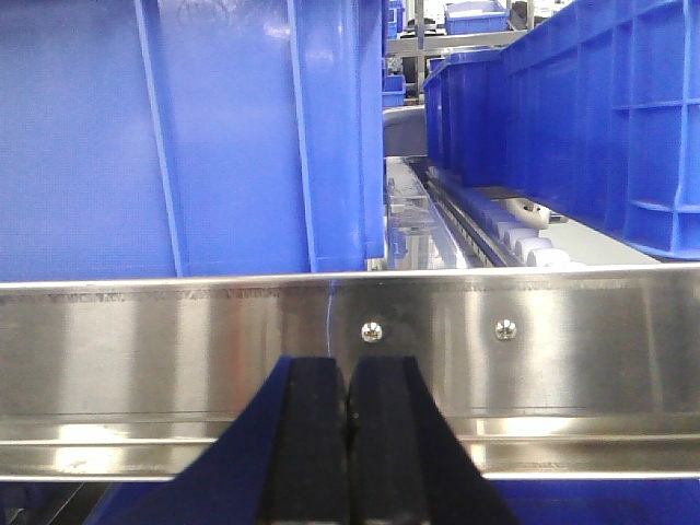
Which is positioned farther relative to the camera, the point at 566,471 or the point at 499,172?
the point at 499,172

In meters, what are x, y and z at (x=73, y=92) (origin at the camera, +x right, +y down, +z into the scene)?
(-0.121, -0.067, 0.252)

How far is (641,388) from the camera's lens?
24.0cm

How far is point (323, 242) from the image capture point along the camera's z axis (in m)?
0.268

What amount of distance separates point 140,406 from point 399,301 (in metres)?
0.131

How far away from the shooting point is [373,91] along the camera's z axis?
0.270m

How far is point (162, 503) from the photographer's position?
68mm

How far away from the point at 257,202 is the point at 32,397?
0.461ft

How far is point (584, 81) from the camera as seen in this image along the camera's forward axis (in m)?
0.394

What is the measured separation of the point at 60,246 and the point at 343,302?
5.62 inches

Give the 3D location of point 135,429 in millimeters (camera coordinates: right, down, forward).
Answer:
(-95, 90, 258)

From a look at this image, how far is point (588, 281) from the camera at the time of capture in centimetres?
23.5

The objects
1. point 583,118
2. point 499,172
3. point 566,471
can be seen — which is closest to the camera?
point 566,471

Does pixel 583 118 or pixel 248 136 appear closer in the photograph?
pixel 248 136

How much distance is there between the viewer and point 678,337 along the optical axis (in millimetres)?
237

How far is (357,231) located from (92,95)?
13.8cm

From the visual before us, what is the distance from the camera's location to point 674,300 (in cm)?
23.6

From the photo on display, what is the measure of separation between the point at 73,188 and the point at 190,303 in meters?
0.081

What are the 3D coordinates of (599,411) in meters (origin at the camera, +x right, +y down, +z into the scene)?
(0.117, 0.077, 0.243)

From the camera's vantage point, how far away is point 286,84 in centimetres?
24.3

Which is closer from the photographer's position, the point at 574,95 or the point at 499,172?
the point at 574,95

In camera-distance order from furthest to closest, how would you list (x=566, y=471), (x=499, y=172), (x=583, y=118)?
(x=499, y=172), (x=583, y=118), (x=566, y=471)
